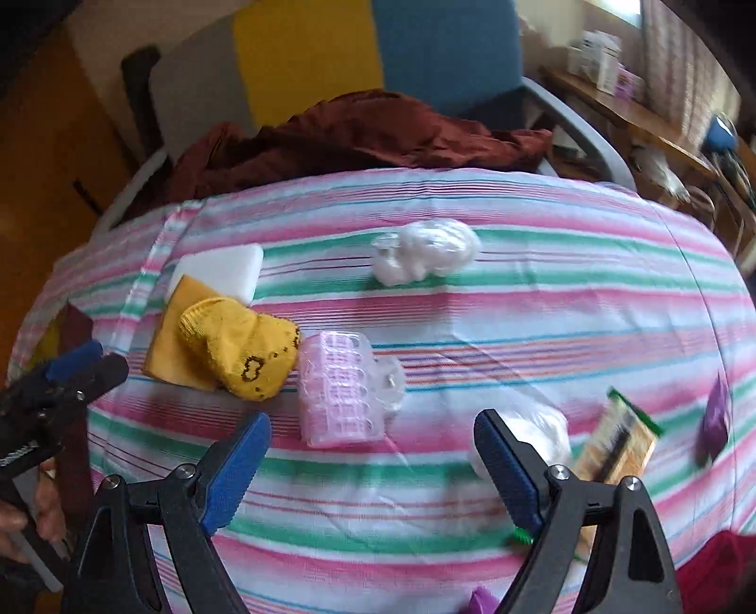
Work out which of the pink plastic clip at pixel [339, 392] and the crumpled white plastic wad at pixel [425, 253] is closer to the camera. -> The pink plastic clip
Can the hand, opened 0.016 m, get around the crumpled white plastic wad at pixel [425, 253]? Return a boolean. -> False
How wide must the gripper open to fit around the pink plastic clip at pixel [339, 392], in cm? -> About 6.4 cm
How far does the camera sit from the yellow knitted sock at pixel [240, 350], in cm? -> About 14.7 cm
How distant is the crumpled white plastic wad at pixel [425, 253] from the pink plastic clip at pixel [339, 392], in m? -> About 0.105 m
